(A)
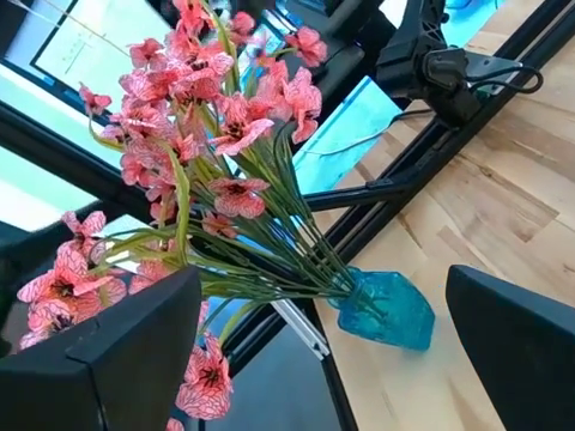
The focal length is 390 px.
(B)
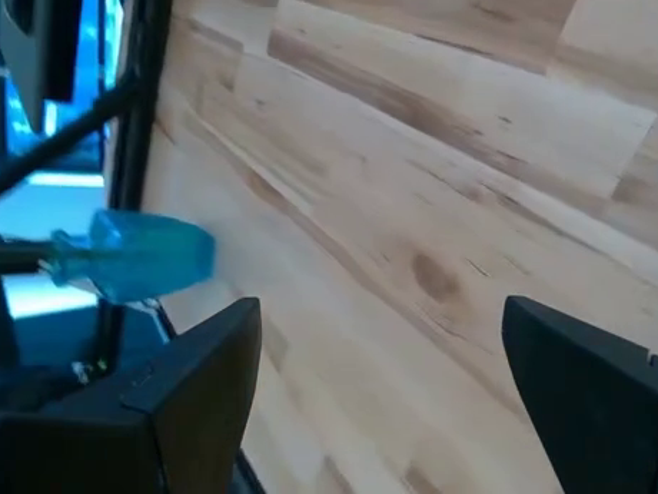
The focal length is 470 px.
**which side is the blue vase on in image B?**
left

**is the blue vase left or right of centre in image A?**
right

